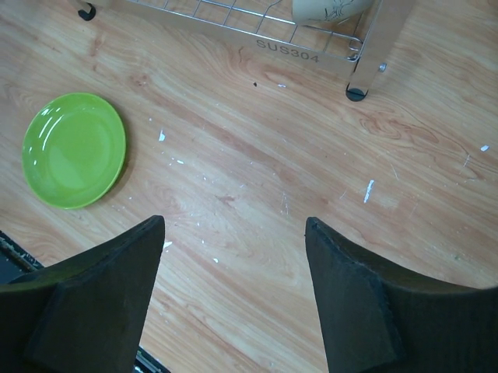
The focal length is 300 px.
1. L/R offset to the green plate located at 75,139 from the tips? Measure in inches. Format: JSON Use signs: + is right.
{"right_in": -8.6}
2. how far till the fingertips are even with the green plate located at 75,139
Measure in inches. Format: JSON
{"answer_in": 8.6}
